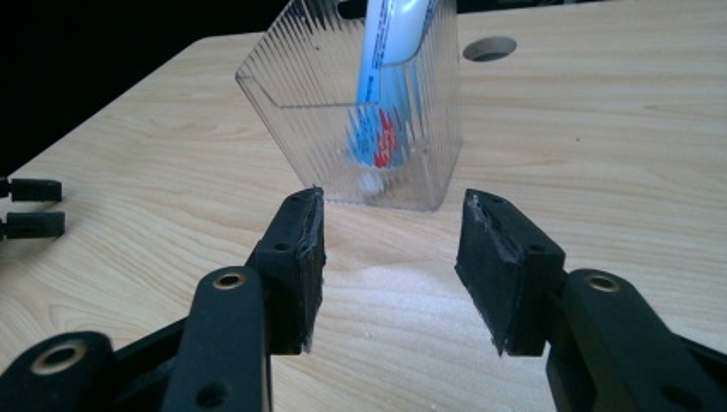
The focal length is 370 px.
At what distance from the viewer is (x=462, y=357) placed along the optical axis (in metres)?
0.176

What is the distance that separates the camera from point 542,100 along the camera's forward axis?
286 millimetres

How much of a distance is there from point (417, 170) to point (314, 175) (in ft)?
0.248

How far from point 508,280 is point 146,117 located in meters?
0.538

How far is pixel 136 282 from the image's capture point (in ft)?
0.909

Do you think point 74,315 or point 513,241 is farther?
point 74,315

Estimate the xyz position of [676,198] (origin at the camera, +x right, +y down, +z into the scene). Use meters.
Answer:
(0.169, -0.004, 0.199)

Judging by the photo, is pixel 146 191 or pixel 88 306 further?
pixel 146 191

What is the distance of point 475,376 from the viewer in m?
0.169

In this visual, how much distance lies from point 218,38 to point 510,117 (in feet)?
1.833

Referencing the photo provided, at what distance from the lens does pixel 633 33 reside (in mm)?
311

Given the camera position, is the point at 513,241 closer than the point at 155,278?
Yes

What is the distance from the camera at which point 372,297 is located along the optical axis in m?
0.212

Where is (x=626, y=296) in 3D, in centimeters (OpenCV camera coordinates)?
(4.6, 1.6, 6.4)

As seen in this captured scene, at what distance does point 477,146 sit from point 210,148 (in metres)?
0.266

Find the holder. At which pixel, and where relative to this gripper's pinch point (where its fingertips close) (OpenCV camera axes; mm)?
(360, 109), offset (-10, -56, 79)

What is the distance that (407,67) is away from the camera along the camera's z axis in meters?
0.165

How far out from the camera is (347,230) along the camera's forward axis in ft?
0.823
